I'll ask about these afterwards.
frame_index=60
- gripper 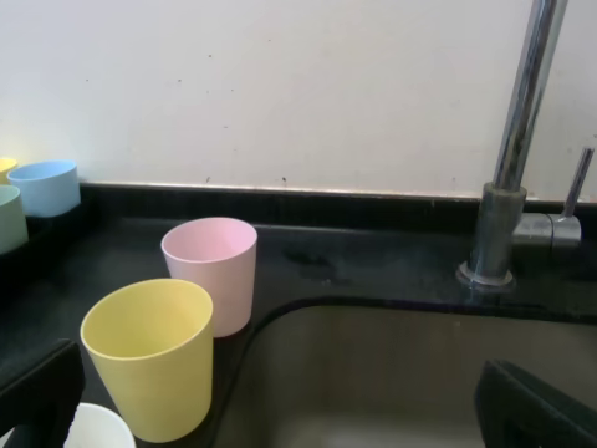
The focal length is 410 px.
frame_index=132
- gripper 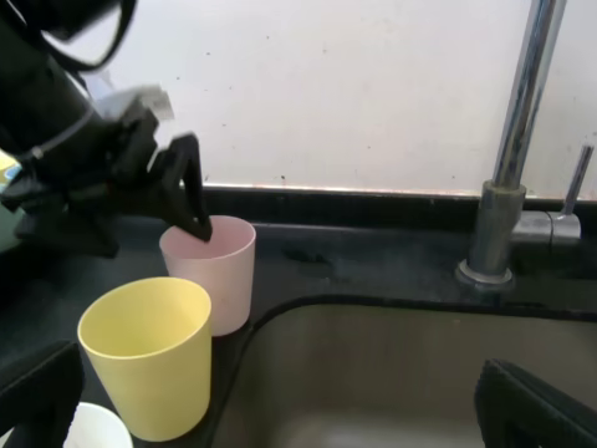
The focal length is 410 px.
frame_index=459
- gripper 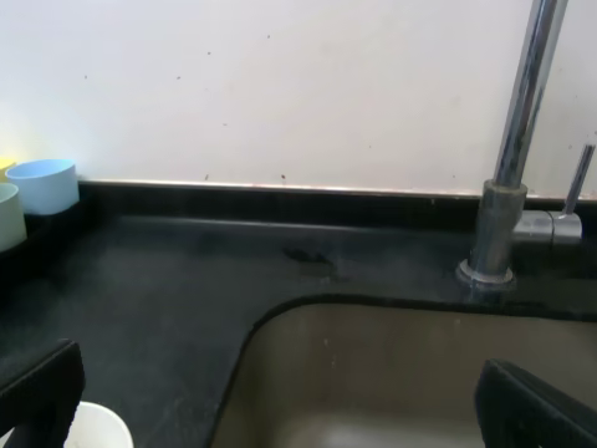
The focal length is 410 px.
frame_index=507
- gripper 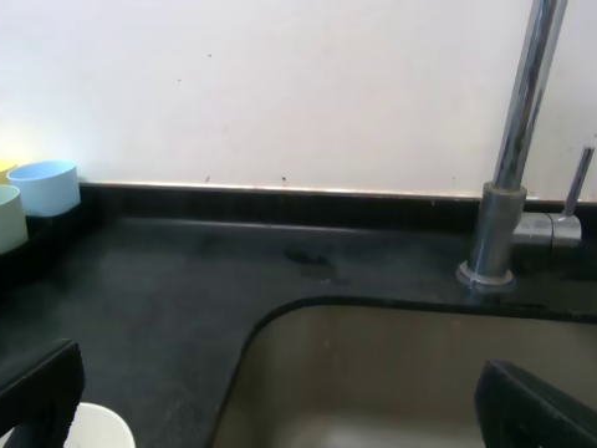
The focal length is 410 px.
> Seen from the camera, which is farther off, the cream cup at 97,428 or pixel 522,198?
That's pixel 522,198.
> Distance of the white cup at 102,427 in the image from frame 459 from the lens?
About 167 mm from the camera.
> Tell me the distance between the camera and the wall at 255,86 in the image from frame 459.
465 mm, roughly.
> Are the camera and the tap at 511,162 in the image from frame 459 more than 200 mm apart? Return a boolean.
True
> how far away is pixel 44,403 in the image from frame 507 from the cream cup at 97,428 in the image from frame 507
114 mm or so.
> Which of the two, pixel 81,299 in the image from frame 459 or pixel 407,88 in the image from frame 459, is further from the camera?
Pixel 407,88 in the image from frame 459, it's more distant.
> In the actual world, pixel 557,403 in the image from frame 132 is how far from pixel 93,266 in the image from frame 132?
Straight line: 441 mm.
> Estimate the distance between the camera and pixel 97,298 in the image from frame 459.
Roughly 379 mm.
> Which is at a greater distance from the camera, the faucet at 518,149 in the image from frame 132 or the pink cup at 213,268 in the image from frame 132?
That's the faucet.
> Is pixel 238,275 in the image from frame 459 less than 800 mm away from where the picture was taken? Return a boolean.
True
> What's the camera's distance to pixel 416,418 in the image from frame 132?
Looks like 367 mm.
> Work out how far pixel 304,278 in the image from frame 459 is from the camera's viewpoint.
Its depth is about 405 mm.
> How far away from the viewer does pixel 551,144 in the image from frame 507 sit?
Roughly 466 mm from the viewpoint.
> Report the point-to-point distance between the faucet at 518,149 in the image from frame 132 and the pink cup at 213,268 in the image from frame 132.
Looks like 280 mm.
